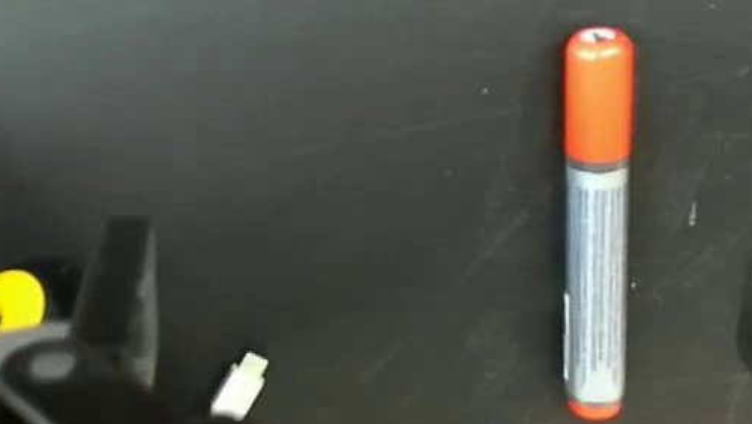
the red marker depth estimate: 31 cm
